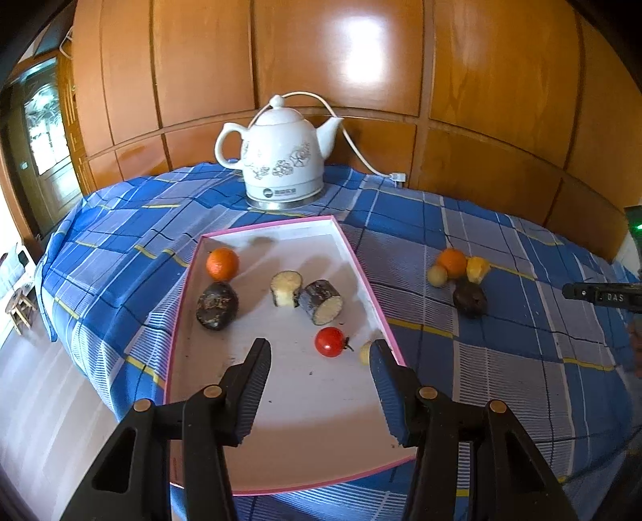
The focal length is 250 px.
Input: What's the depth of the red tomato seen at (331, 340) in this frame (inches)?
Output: It's roughly 7.8 inches from the lens.
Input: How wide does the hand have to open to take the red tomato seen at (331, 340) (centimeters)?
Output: About 2.5 centimeters, judging by the image.
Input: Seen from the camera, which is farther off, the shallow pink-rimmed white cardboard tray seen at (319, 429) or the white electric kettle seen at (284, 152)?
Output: The white electric kettle is more distant.
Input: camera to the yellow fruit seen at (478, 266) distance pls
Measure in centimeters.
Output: I'd say 25.5 centimeters.
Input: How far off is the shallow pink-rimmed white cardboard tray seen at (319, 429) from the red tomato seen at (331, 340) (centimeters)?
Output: My estimate is 7.4 centimeters.
